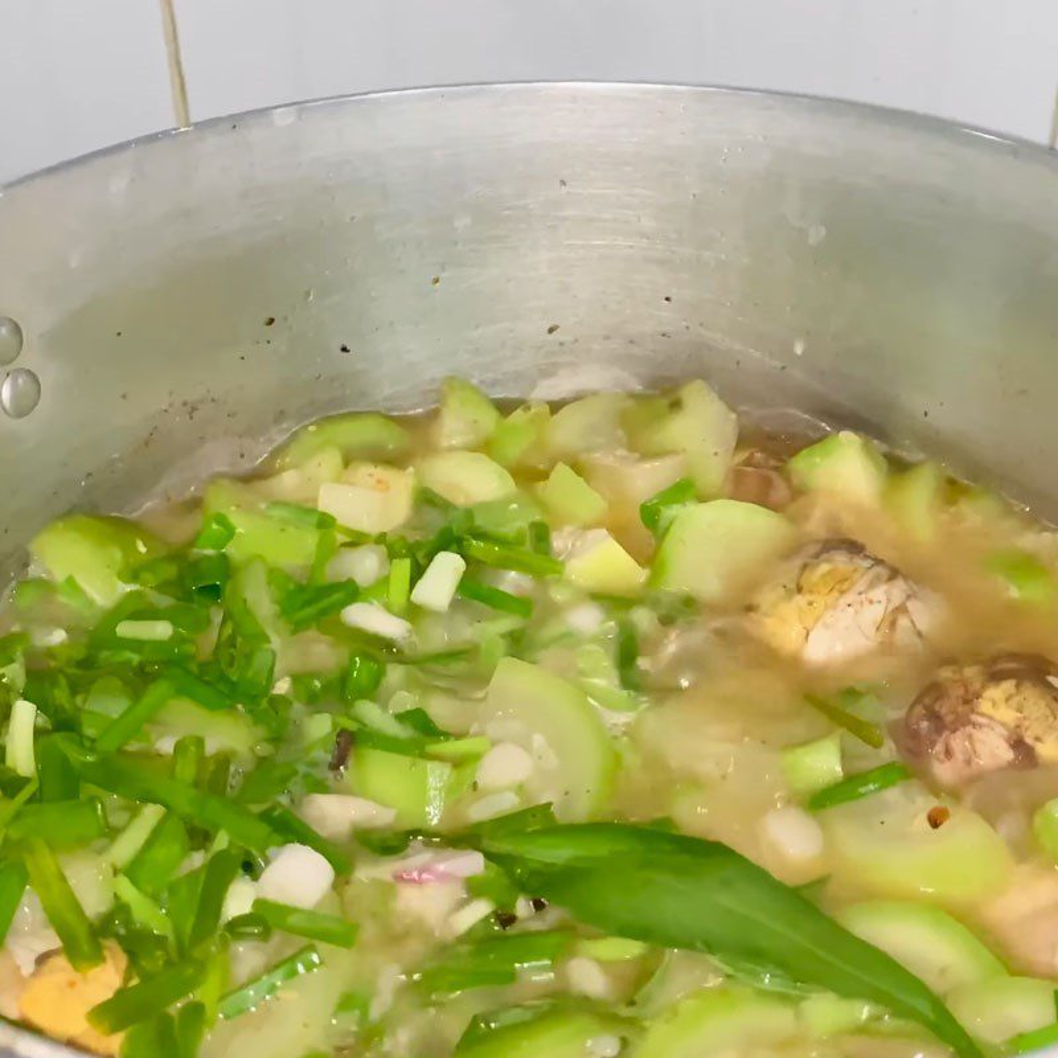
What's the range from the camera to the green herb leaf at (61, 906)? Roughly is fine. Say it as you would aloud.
forty centimetres
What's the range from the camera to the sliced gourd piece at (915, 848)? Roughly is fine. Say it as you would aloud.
forty-one centimetres
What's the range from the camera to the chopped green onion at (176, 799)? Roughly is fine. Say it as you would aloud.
forty-one centimetres
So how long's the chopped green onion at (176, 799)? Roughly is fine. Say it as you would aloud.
four centimetres
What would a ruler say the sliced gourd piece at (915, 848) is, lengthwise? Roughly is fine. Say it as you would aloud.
four centimetres
